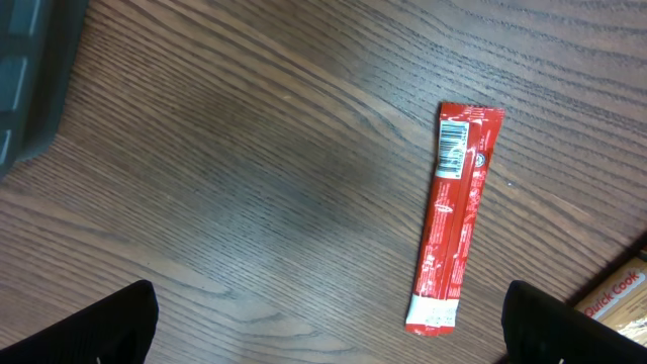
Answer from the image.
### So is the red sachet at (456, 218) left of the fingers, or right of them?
Right.

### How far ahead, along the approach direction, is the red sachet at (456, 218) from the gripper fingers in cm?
~10.2 centimetres.

